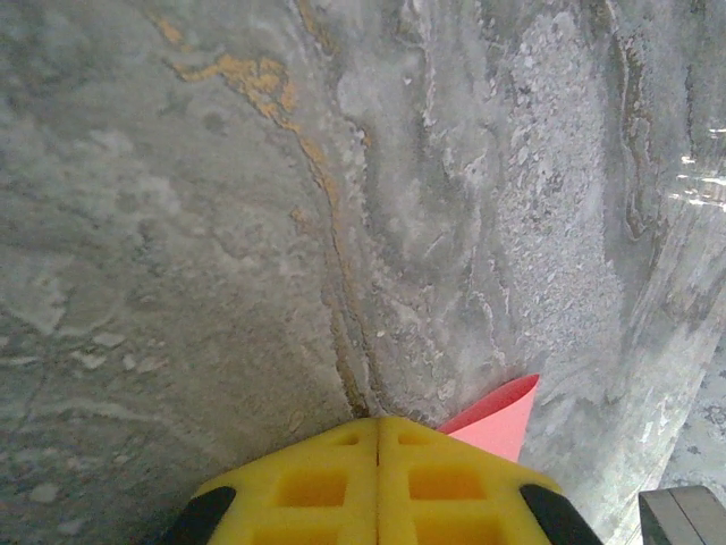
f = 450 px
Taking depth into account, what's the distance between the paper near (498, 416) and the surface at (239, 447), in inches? 3.3
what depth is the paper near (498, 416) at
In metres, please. 0.130
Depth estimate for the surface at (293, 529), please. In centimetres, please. 5.8
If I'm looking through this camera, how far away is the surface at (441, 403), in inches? 4.3
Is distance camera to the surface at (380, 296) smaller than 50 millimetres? no
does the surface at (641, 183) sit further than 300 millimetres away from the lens no
